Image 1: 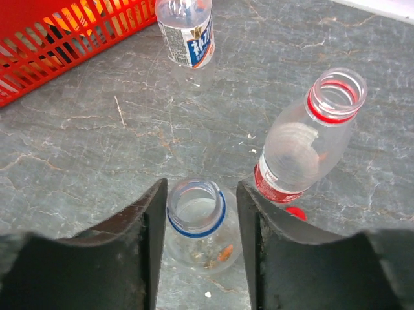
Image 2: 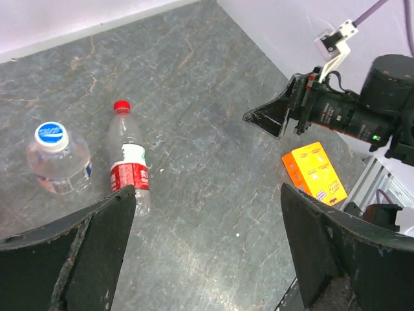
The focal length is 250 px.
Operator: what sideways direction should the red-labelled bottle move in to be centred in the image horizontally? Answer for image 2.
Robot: right
